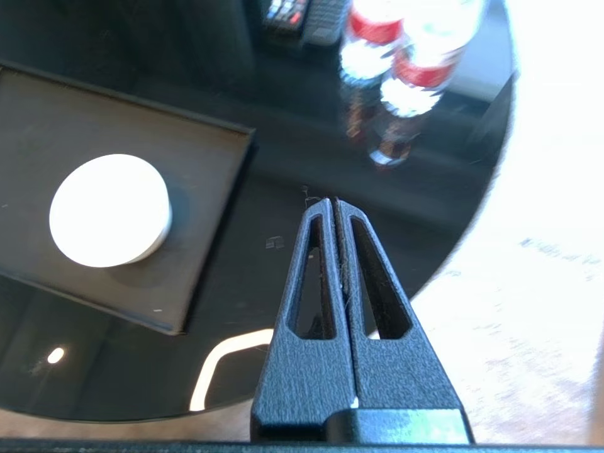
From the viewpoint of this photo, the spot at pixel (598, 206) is 91 cm away.
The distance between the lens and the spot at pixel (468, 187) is 47 cm.
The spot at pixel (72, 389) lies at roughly 42 cm from the camera.
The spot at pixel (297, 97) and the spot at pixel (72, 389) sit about 42 cm from each other.
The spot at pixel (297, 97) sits 51 cm from the camera.
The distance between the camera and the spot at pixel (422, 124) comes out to 49 cm.
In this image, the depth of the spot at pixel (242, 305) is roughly 44 cm.
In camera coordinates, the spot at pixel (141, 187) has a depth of 44 cm.
